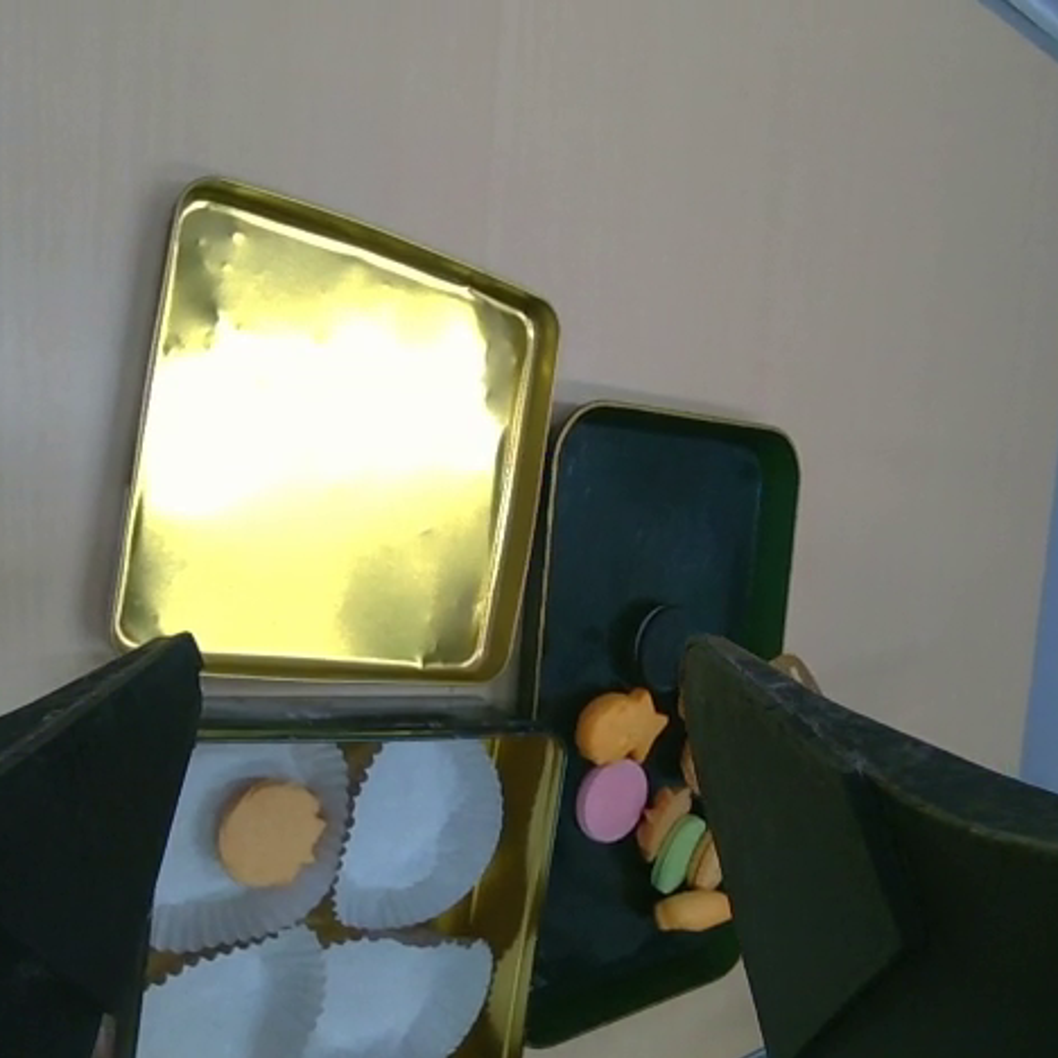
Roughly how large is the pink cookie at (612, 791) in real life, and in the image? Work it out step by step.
True span ≈ 4.1 cm
Edges: (612, 762), (612, 839)
Span in pixels = 839 − 762 = 77 px
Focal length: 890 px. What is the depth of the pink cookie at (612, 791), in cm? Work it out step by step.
Depth = focal length × true span ÷ span in pixels = 890 × 4.1 ÷ 77 = 47.4 cm
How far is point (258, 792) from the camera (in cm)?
33.3
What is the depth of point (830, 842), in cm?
8.8
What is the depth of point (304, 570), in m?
0.353
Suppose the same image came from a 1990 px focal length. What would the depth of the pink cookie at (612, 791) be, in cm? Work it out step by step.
Depth = focal length × true span ÷ span in pixels = 1990 × 4.1 ÷ 77 = 106.0 cm
